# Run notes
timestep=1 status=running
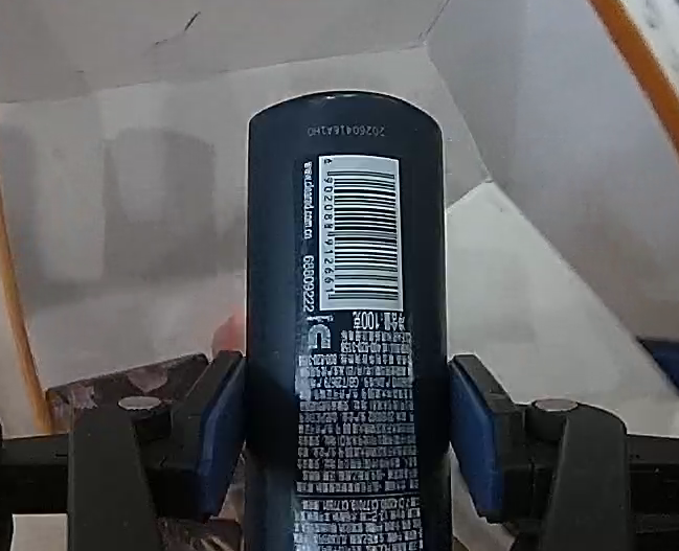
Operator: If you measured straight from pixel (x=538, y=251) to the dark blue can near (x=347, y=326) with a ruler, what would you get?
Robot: 4.4 inches
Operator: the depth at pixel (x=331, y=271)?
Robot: 5.5 inches
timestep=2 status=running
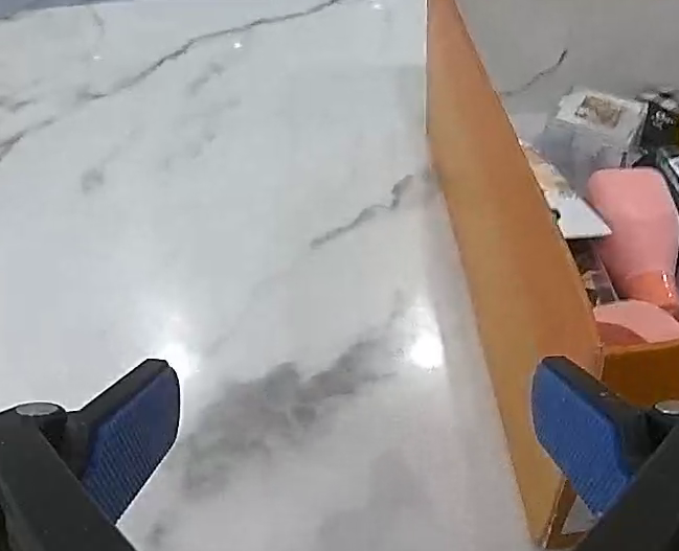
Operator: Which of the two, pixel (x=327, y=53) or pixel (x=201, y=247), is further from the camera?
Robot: Pixel (x=327, y=53)
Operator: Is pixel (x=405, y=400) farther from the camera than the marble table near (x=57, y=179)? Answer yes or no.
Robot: No
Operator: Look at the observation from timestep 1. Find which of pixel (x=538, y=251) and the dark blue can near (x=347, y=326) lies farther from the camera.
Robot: Pixel (x=538, y=251)
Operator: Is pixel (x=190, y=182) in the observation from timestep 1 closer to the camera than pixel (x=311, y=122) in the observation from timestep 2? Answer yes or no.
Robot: Yes
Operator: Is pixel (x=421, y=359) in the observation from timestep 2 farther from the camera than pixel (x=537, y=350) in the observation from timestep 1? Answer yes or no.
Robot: Yes
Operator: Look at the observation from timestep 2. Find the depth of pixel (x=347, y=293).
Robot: 15.0 inches
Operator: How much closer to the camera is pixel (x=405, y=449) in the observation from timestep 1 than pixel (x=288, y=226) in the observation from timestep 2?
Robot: 11.2 inches
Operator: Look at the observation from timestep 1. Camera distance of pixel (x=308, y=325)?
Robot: 5.4 inches
